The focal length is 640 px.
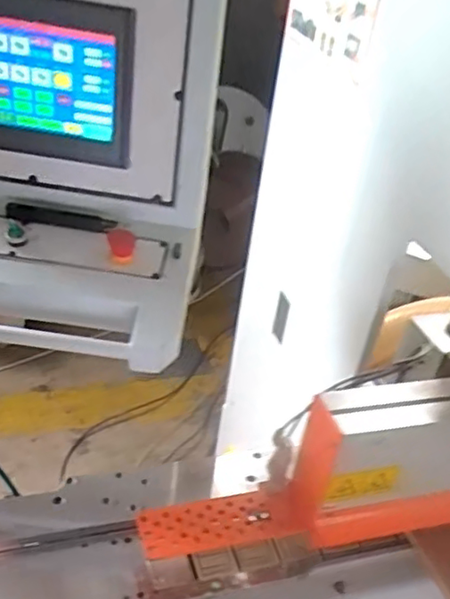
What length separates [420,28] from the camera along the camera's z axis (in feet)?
3.542

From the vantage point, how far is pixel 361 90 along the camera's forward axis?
1.137 meters

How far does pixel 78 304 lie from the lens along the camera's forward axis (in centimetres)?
87.3

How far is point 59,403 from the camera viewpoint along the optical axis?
2411mm

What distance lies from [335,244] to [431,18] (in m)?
0.543

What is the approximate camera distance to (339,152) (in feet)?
4.162

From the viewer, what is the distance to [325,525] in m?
0.826

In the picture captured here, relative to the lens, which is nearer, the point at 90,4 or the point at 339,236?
the point at 90,4

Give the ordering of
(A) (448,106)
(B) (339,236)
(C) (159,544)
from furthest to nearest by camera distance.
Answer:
(B) (339,236) → (A) (448,106) → (C) (159,544)

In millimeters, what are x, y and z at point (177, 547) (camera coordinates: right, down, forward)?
(-62, 325, 784)

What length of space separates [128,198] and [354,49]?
40.3cm

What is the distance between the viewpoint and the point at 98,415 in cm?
239.9

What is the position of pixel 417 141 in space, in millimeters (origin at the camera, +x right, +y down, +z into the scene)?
(361, -280, 1274)

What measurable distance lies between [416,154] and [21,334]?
2.773ft

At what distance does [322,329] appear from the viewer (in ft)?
5.387

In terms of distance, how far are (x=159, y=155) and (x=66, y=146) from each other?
0.130 metres

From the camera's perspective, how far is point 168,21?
3.109ft

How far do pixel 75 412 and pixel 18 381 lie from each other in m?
0.291

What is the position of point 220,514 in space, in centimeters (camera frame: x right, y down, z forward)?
(-0.6, 29.5, 82.8)

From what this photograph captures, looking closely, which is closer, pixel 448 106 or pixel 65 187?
pixel 65 187

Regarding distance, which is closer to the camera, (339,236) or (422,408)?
(422,408)

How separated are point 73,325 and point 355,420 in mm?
402

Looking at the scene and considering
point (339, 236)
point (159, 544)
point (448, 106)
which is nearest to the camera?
point (159, 544)
